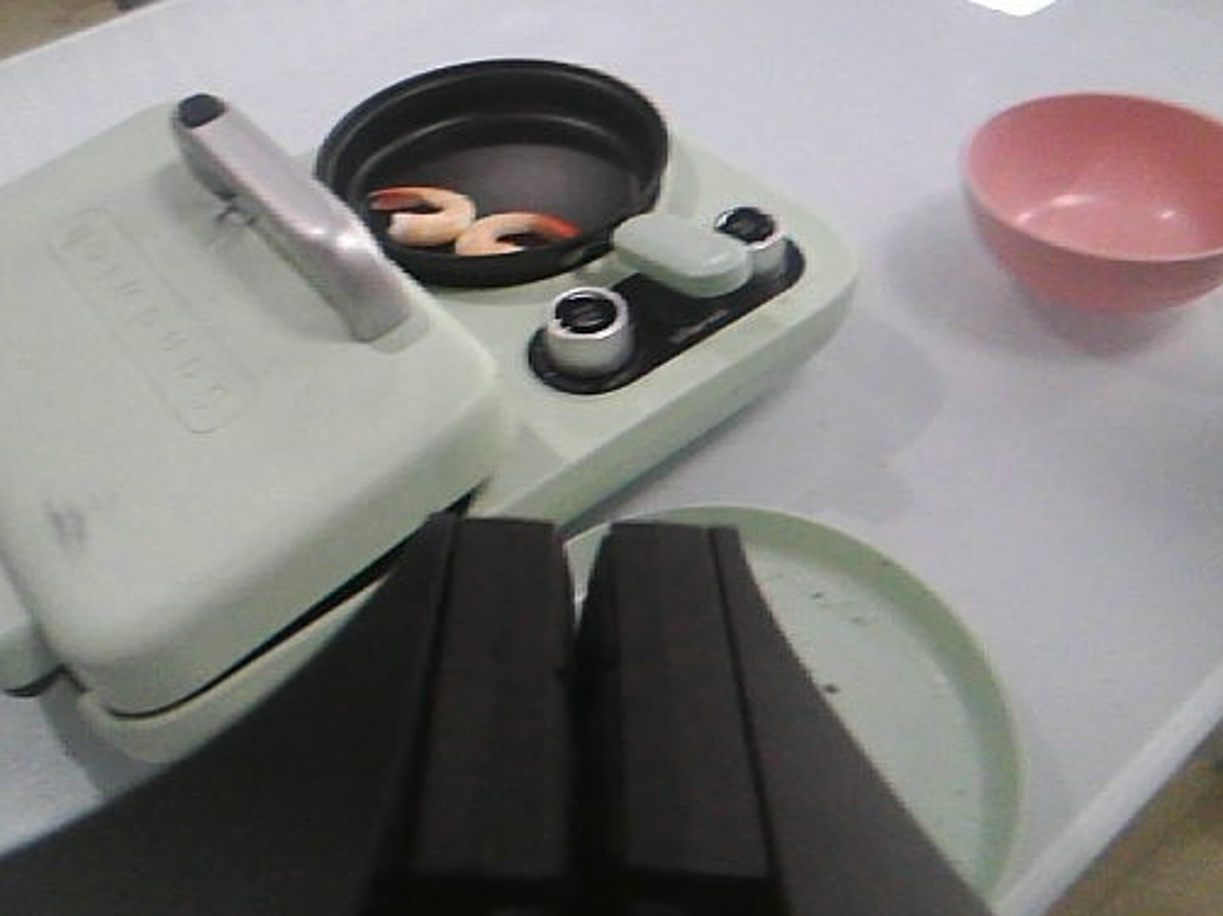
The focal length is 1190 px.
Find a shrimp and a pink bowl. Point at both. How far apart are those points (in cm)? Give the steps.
Shrimp: at (432, 218), depth ≈ 54.2 cm
Pink bowl: at (1121, 205), depth ≈ 58.9 cm
Gap in the image plane ≈ 33.2 cm
Depth gap = 58.9 - 54.2 = 4.7 cm
Total distance = √(gap in the image plane² + depth gap²) = √(33.2² + 4.7²) = 33.5 cm
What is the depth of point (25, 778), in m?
0.42
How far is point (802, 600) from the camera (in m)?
0.45
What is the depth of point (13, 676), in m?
0.37
